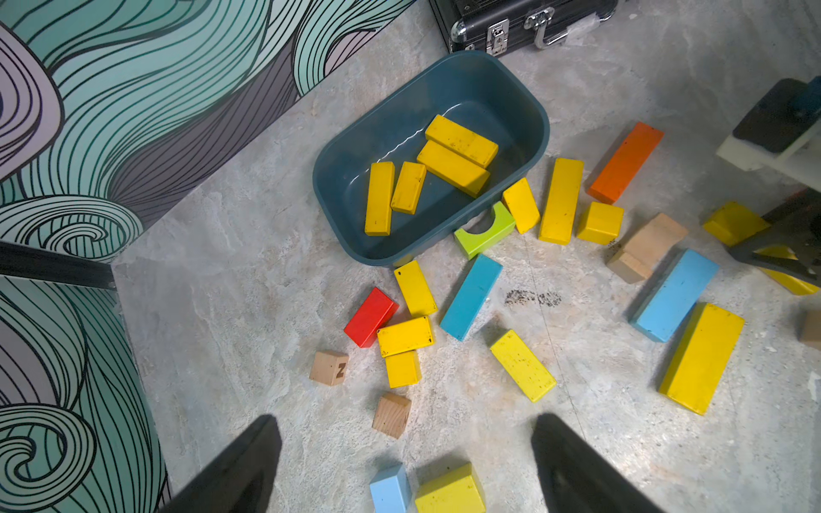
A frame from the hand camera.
Operator: Would the bin at pixel (x=400, y=115) be too far for the gripper if its fingertips can move just 70 cm?
Robot: No.
Operator: What camera-frame translation would place the bin at pixel (x=400, y=115) exactly where the red block at pixel (x=369, y=316) is (left/right, up/down, forward/back)? Give it in centimetres. A rough figure will do.
Robot: Left by 3 cm, then down by 22 cm, then back by 4 cm.
